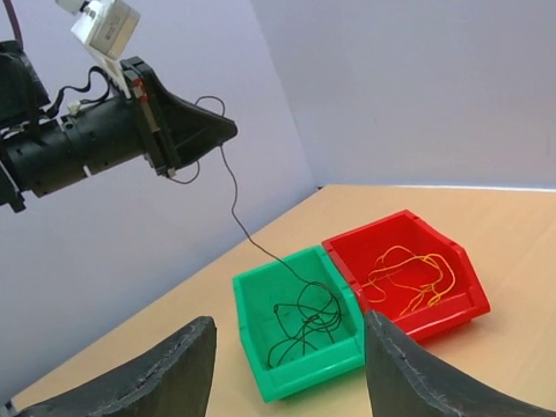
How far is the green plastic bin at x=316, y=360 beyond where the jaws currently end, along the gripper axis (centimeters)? Approx. 13.3 centimeters.
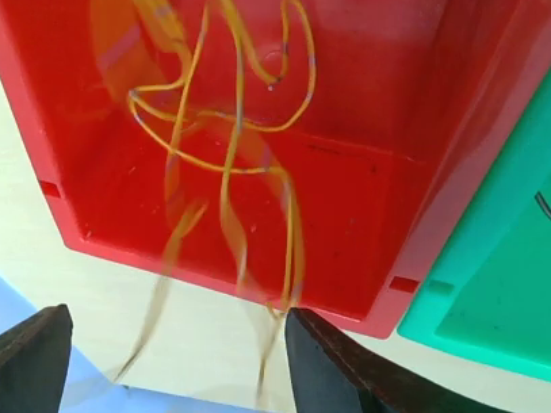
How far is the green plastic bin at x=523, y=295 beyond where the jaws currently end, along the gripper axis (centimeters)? Approx. 1.1 centimeters.
